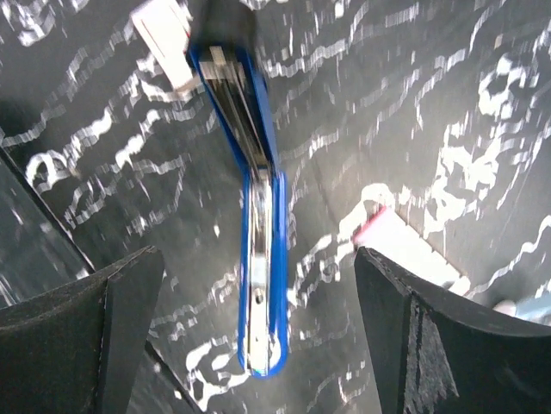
**Not the pixel distance, the real one: how far is the spot at 404,247 from pixel 103,62 (centimeters)? A rough figure will do.**
28 cm

**Camera-to-stapler at 262,216 range (centimeters)? A rough figure will do.**
27 cm

**How far do you reckon the stapler at 262,216 is from pixel 477,251 (centimeters)? A rough figure will do.**
16 cm

**Need the closer of pixel 27,174 and the spot at 404,247 to the camera.**
the spot at 404,247

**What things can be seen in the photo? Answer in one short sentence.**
There is an open blue and black stapler, a small white block with a pinkish-red end, a pale rectangular item, part of a light blue object, and two dark gripper fingers.

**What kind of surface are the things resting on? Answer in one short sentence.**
They are on a dark surface with a white marble-like pattern.

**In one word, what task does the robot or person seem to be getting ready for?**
Stapling

